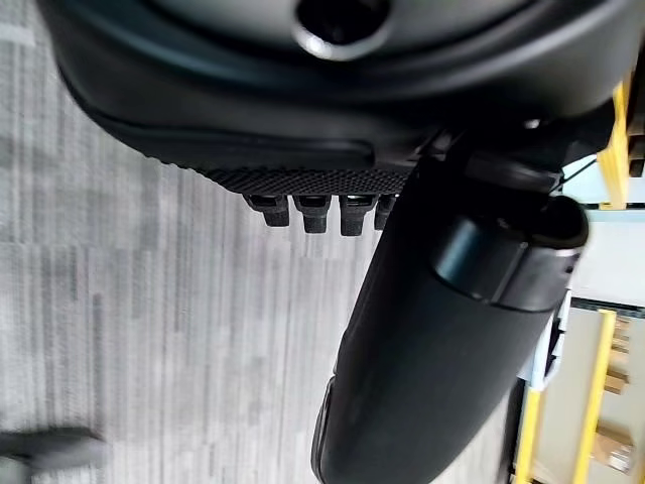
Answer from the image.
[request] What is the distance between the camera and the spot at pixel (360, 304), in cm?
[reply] That's 7.2 centimetres.
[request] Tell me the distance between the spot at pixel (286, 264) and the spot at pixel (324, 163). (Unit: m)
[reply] About 0.752 metres apart.
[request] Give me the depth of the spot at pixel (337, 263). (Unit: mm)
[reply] I'd say 933 millimetres.
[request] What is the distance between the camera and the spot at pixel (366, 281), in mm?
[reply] Its depth is about 71 millimetres.
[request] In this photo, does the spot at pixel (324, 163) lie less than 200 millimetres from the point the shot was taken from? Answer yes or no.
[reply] Yes.
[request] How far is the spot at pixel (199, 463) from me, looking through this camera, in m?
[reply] 0.699 metres or so.
